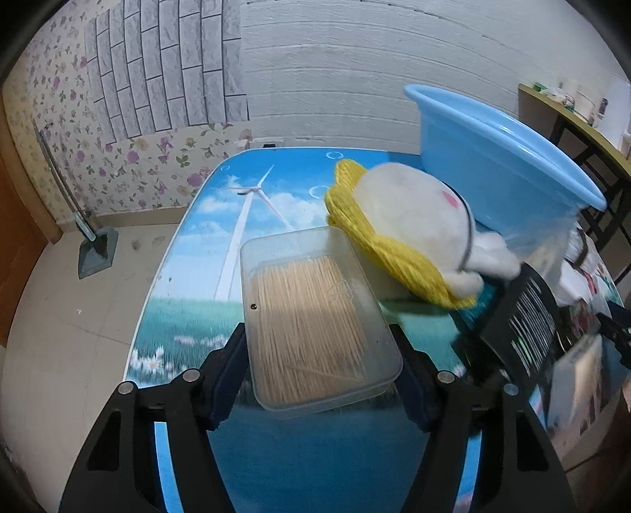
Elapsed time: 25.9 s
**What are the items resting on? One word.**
Table

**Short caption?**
Gripper holding a box of toothpicks

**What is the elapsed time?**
The elapsed time is 25.9 s.

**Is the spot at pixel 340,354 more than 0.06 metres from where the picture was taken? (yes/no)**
Yes

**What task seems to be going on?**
Handling a clear plastic container

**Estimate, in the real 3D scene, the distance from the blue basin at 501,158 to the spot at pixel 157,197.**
The Euclidean distance from the blue basin at 501,158 to the spot at pixel 157,197 measures 1.133 metres.

